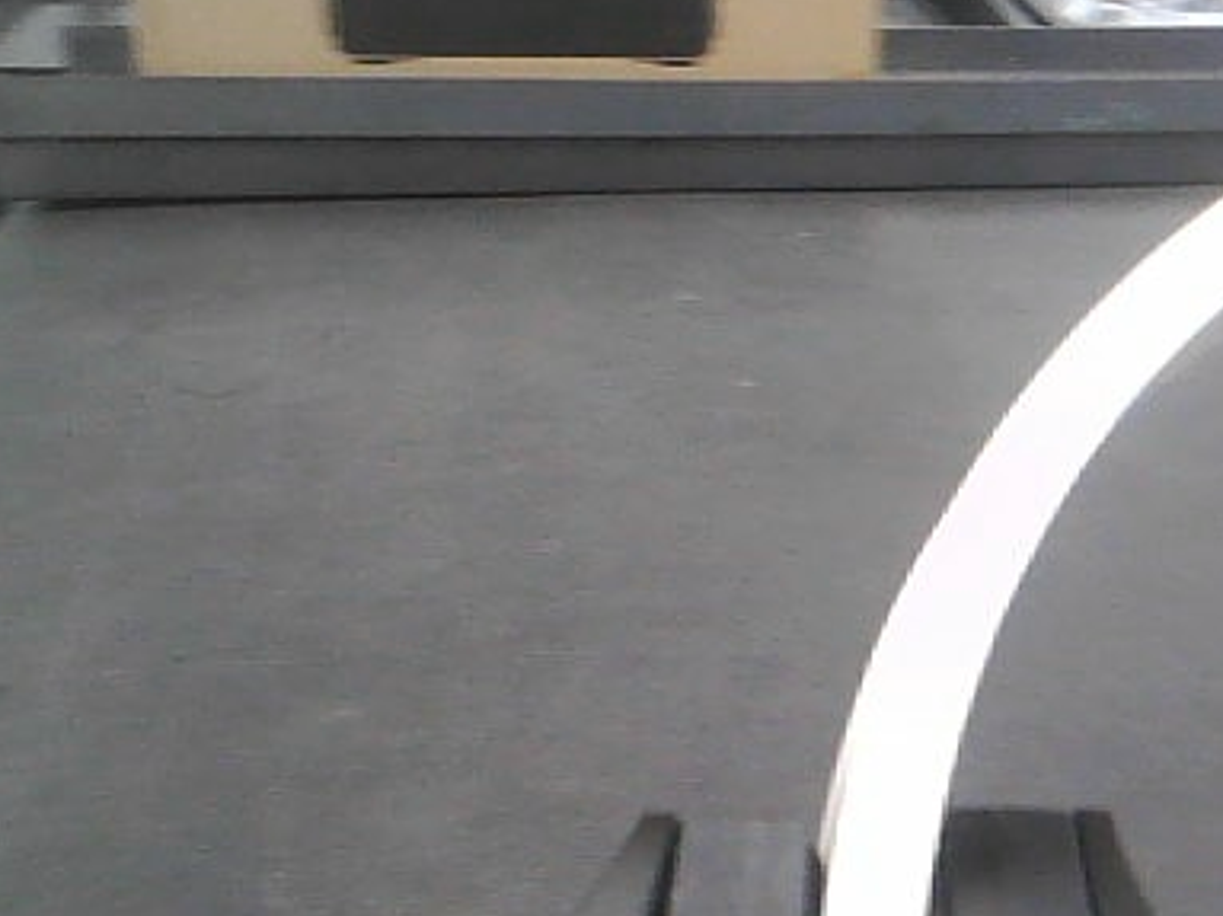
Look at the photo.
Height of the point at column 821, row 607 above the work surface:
0.0 centimeters
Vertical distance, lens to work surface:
36.8 centimeters
